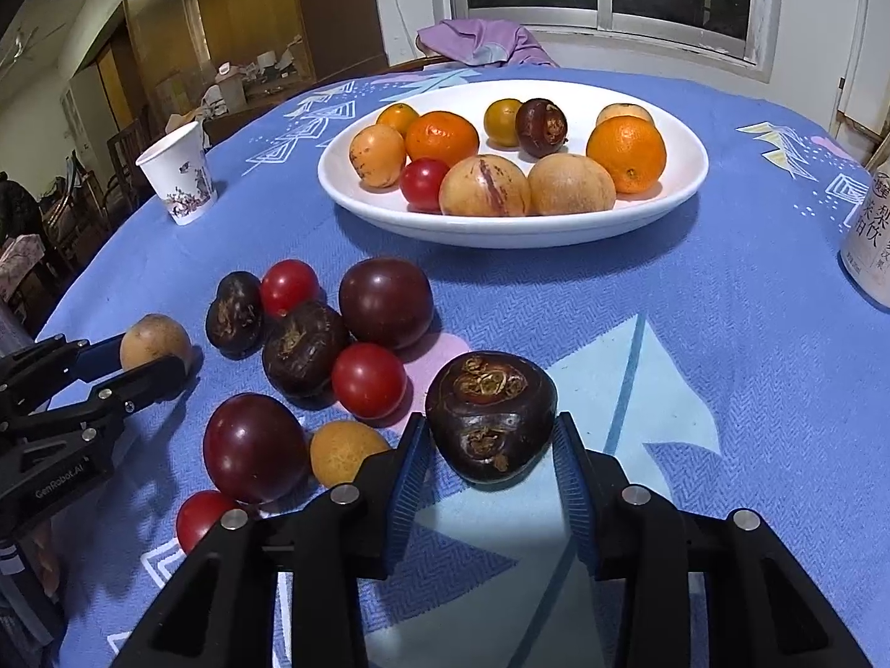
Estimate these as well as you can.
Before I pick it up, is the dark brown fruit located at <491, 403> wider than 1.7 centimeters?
Yes.
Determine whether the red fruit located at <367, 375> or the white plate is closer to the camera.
The red fruit.
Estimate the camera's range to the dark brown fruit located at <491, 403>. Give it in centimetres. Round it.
Around 12 centimeters.
